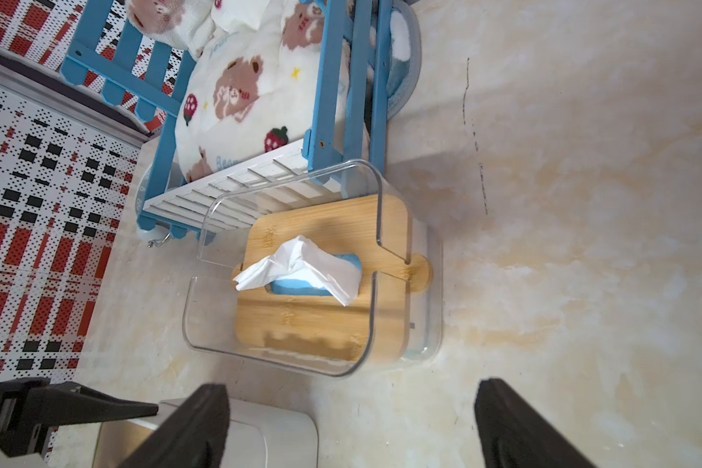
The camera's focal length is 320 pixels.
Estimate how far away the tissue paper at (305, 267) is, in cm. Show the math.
Physical span ≈ 7.6 cm
Endpoints: (259, 261), (361, 276)
Apparent span = √((361 - 259)² + (276 - 261)²) = 103 px
Distance = focal length · physical span / apparent span = 320 · 7.6 / 103 = 23.6 cm
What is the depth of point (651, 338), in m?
0.18
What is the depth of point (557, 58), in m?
0.26
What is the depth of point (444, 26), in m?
0.33
